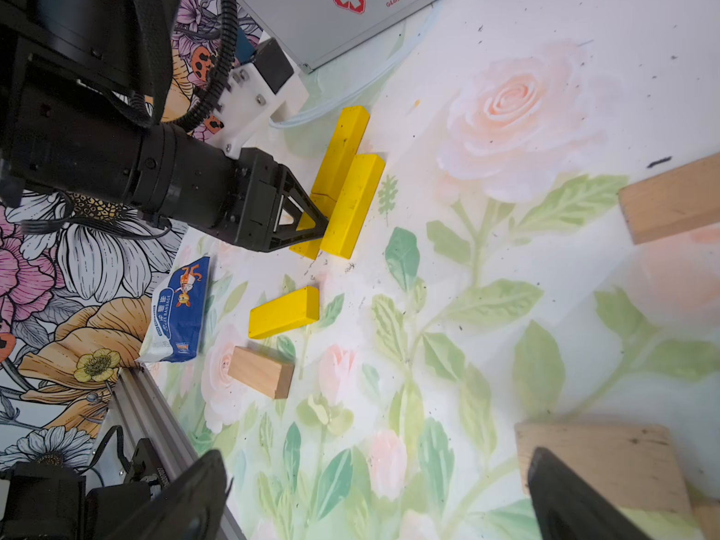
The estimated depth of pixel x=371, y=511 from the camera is 20 centimeters.
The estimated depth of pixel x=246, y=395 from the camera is 33 centimeters.
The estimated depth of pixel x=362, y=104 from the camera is 34 centimeters.
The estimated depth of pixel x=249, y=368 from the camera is 31 centimeters.
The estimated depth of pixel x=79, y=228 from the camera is 54 centimeters.
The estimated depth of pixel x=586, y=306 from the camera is 16 centimeters.
